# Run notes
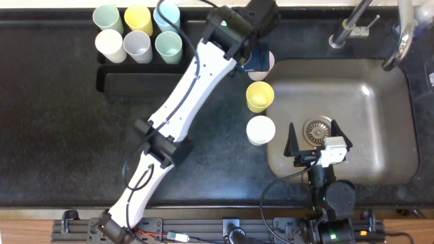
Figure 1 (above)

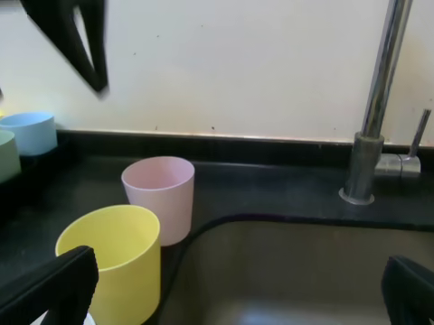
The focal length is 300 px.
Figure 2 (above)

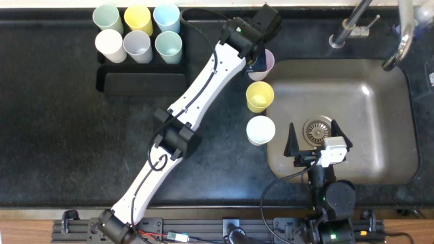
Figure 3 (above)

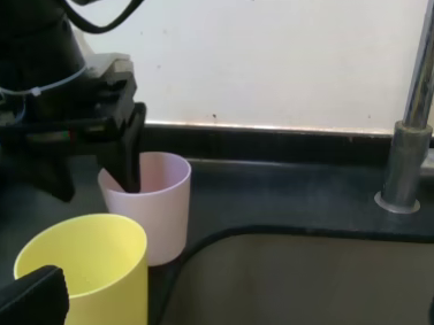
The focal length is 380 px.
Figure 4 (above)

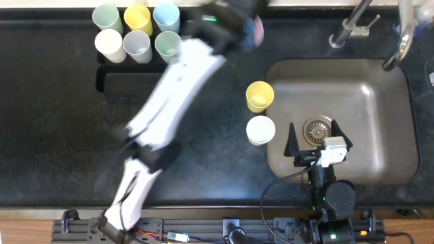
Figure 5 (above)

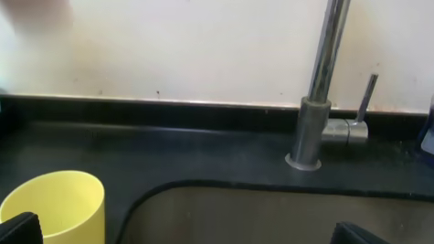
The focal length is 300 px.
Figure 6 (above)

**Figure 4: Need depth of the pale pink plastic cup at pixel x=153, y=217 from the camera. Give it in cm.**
30.4

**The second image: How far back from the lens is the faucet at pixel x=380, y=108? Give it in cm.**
34.1

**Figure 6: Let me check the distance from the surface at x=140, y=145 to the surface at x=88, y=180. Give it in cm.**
19.9

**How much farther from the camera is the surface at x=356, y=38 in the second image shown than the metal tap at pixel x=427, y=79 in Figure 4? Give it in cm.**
7.1

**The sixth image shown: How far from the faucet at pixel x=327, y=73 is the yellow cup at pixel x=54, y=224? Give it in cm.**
33.5

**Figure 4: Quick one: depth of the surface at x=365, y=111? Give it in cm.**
46.2

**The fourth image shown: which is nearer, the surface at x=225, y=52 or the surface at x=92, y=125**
surface at x=92, y=125

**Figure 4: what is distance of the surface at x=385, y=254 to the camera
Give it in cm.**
33.7

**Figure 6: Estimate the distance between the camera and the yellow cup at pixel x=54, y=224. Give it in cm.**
24.2

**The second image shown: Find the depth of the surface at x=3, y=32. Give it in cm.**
49.1

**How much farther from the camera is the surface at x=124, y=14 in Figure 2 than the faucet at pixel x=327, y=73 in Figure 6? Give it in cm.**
7.3

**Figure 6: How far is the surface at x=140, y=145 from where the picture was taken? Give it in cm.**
44.2

